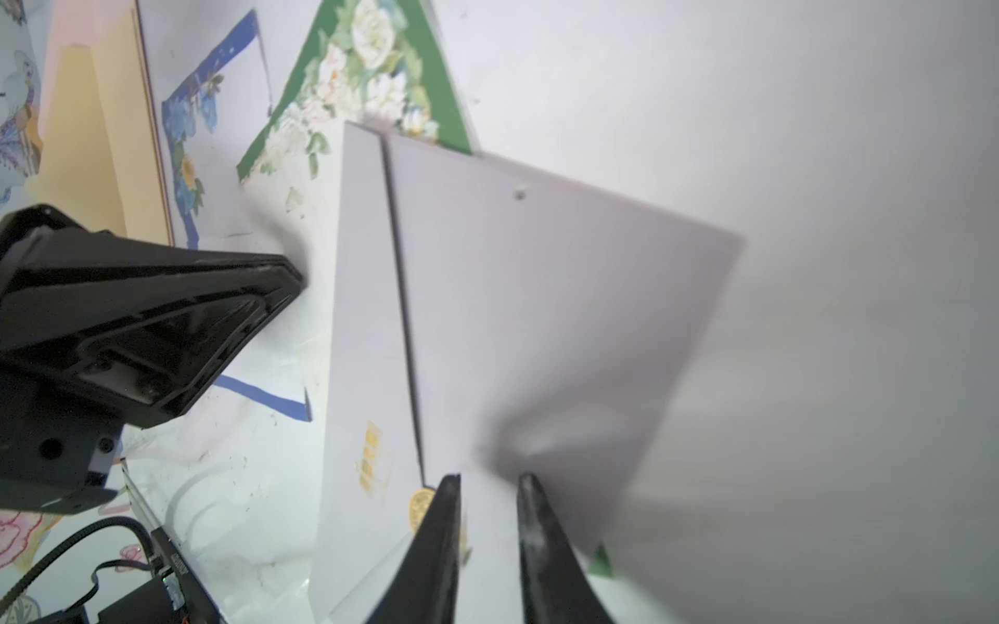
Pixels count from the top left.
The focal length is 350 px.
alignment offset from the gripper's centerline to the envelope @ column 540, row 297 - right: 1 cm / up: 5 cm
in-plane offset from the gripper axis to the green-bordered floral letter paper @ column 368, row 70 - left: 4 cm / up: 10 cm
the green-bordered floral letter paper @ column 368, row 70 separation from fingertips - 12 cm
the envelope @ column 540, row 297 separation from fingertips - 5 cm
